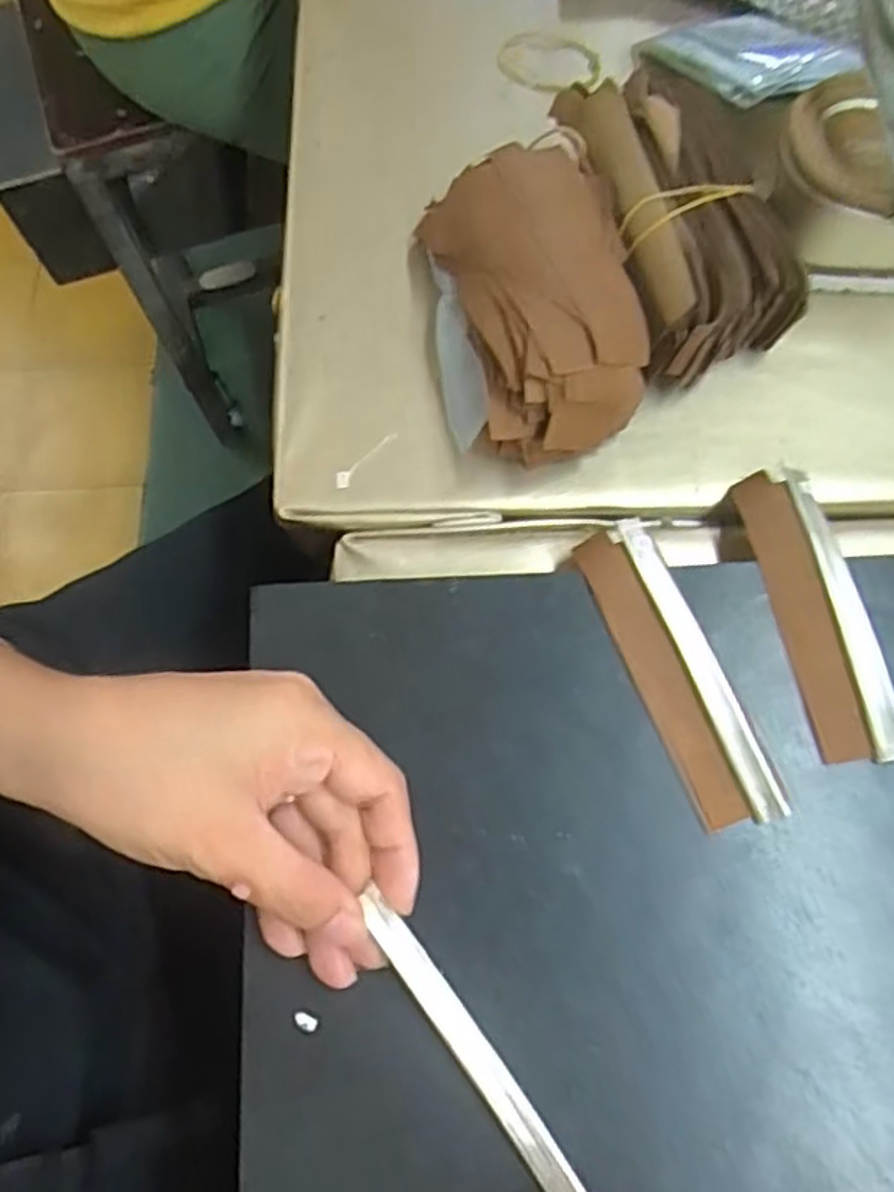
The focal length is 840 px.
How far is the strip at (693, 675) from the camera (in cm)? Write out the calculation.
Edge pixels: (606, 530), (753, 821)
True size: about 12.1 cm
Size in the image = sqrt((753 - 606)^2 + (821 - 530)^2) = 326 px
Depth = focal length * true size / size in the image = 840 * 12.1 / 326 = 31.2 cm
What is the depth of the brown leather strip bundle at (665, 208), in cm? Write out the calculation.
Edge pixels: (638, 65), (744, 354)
True size: about 13.5 cm
Size in the image = sqrt((744 - 638)^2 + (354 - 65)^2) = 308 px
Depth = focal length * true size / size in the image = 840 * 13.5 / 308 = 36.8 cm
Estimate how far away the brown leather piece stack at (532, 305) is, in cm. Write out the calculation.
Edge pixels: (488, 156), (593, 452)
True size: about 13.3 cm
Size in the image = sqrt((593 - 488)^2 + (452 - 156)^2) = 314 px
Depth = focal length * true size / size in the image = 840 * 13.3 / 314 = 35.6 cm
